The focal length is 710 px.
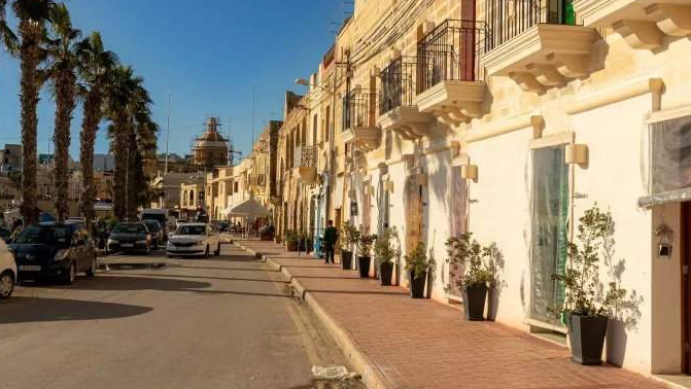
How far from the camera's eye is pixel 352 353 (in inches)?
368

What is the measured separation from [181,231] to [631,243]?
27.4 m

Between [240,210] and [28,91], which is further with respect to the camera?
[240,210]

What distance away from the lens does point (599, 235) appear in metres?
8.47

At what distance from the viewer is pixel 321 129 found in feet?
108

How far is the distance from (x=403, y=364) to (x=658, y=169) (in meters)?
3.56

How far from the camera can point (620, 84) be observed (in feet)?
27.9

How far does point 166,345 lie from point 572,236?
5.64m

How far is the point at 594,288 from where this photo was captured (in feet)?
29.1

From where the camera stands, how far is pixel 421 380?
7634mm

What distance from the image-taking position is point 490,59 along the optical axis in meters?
10.8

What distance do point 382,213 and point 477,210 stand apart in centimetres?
770

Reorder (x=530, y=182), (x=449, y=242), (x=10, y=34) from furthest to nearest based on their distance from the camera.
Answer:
(x=10, y=34) > (x=449, y=242) > (x=530, y=182)

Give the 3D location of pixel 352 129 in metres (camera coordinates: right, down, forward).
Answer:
(0.22, -1.98, 21.52)

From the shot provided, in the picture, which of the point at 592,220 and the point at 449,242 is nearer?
the point at 592,220

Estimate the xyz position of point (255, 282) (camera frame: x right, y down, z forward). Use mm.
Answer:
(-2628, 2577, 20973)

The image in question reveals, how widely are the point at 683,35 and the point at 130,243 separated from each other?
2953 cm

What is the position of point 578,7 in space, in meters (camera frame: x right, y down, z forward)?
(2.64, -2.12, 8.10)

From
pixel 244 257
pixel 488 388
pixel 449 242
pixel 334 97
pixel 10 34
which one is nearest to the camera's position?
pixel 488 388

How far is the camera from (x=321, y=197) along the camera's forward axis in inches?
1270

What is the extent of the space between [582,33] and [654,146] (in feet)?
7.24

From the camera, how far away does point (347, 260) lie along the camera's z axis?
79.0 ft

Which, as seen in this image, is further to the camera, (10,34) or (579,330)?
(10,34)
